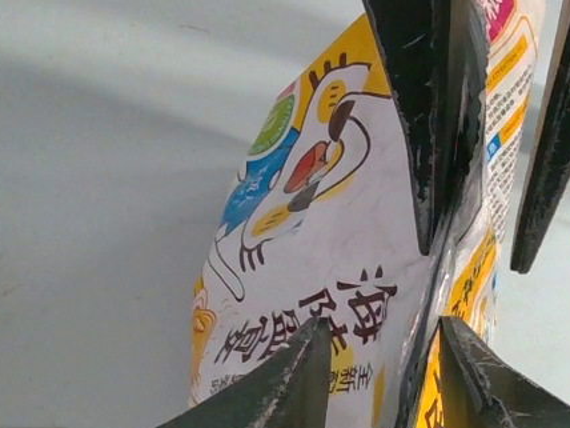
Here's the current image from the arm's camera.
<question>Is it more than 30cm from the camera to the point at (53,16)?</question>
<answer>yes</answer>
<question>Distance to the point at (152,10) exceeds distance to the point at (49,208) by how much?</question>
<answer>11.6cm</answer>
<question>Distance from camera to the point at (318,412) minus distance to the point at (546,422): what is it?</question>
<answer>5.4cm</answer>
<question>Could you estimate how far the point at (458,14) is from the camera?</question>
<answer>12.4cm</answer>
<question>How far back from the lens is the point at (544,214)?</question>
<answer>13.1cm</answer>
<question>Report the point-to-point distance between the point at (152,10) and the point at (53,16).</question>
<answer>8.3cm</answer>
